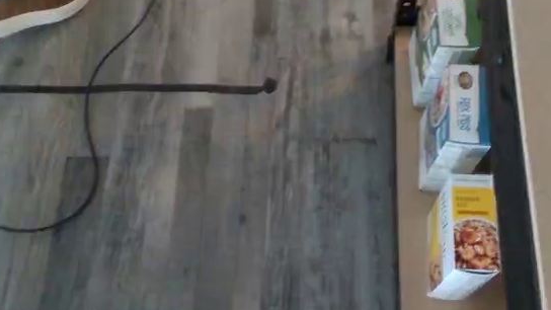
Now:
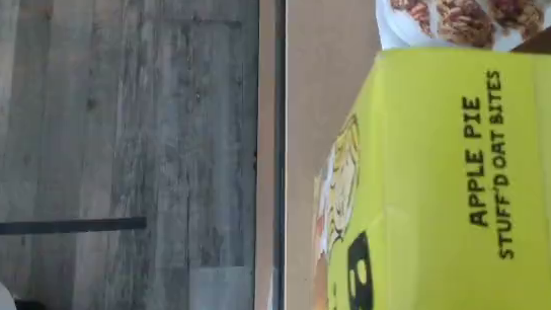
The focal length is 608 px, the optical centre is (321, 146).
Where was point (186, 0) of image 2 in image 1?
[326, 121]
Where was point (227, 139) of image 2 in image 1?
[367, 251]
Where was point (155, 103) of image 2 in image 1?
[299, 217]
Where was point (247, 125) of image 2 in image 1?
[386, 237]
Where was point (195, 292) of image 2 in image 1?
out of view
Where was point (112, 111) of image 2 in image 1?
[262, 225]
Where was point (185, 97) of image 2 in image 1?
[327, 211]
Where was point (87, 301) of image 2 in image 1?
out of view
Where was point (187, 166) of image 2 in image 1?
[330, 278]
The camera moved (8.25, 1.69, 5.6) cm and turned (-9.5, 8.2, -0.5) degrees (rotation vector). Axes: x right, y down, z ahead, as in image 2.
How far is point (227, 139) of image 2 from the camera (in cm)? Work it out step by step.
In image 1: (367, 251)
Lens distortion: small
Corrected for the turn = (367, 251) rotated by (9.5, -8.2, 0.5) degrees = (279, 149)
Parallax in x = 279 - 227 = 52 px
Pixels from centre = 279 - 321 = -42 px
Depth = (focal length * move right - pixels from centre * move ahead) / parallax = (608 * 8.25 - (-42) * 5.6) / 52 = (5016 - (-235.2)) / 52 = 5251.2 / 52 = 101.0 cm
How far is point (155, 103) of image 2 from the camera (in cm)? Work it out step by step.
In image 1: (299, 217)
Lens distortion: small
Corrected for the turn = (299, 217) rotated by (9.5, -8.2, 0.5) degrees = (211, 115)
Parallax in x = 211 - 155 = 56 px
Pixels from centre = 211 - 321 = -110 px
Depth = (focal length * move right - pixels from centre * move ahead) / parallax = (608 * 8.25 - (-110) * 5.6) / 56 = (5016 - (-616)) / 56 = 5632 / 56 = 100.6 cm
